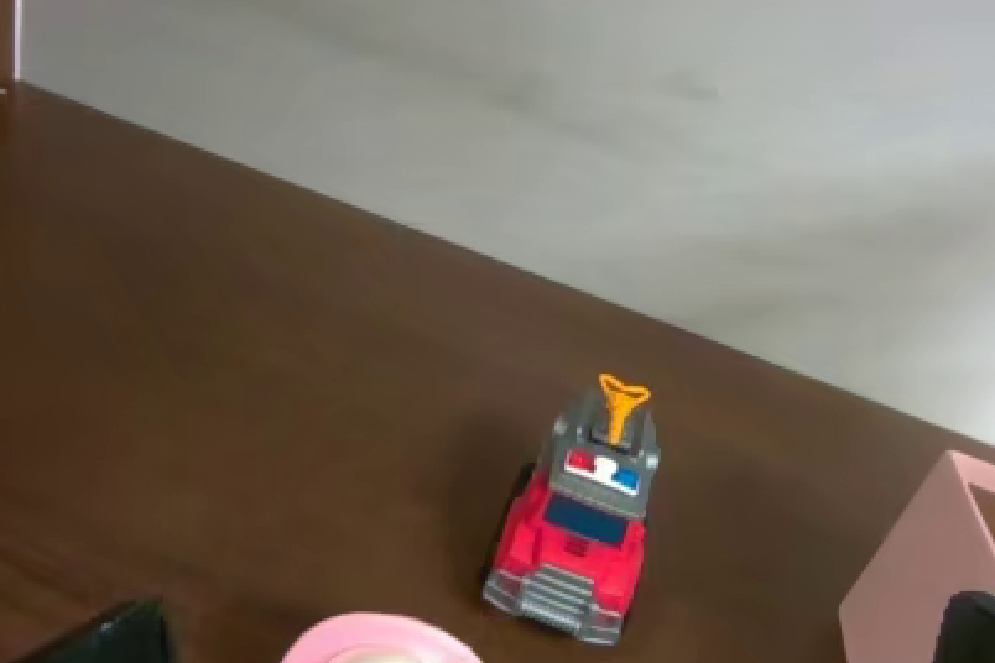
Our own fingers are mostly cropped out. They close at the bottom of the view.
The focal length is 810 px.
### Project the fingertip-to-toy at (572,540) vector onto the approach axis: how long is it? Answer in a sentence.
The toy at (572,540) lies ahead of the gripper tips, along the gripper axis, by 17.8cm.

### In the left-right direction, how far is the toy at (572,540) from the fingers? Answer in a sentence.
The off-center distance of the toy at (572,540) from the gripper centerline is 0.5cm to the right.

